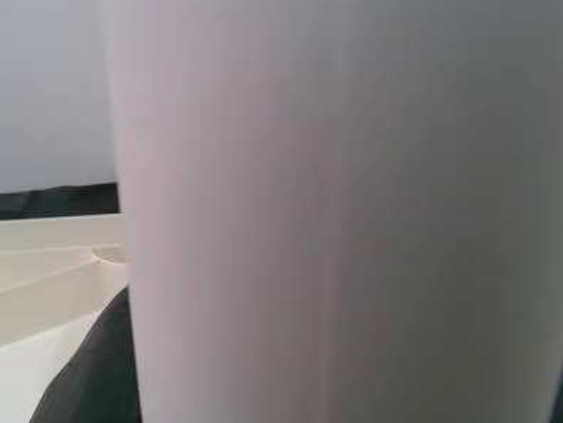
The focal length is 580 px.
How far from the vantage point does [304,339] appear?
2.07 inches

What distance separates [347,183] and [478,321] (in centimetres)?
1.9

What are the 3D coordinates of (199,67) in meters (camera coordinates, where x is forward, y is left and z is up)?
(0.047, 0.007, 0.012)

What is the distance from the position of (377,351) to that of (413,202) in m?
0.014

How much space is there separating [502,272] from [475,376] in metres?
0.011

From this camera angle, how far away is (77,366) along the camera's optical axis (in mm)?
67

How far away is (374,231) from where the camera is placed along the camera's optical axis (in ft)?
0.162

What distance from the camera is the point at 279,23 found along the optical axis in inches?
1.75

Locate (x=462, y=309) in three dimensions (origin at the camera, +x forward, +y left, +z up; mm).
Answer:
(53, -17, -9)

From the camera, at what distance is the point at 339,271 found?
50mm

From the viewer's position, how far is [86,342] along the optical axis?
2.87 inches

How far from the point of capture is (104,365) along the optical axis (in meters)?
0.065

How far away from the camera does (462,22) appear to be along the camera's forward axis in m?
0.045

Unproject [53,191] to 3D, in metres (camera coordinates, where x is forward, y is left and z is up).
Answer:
(0.431, 0.176, 0.015)

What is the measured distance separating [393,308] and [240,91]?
0.023m

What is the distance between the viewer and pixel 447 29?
0.146 feet

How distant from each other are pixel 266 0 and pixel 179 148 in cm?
1.4
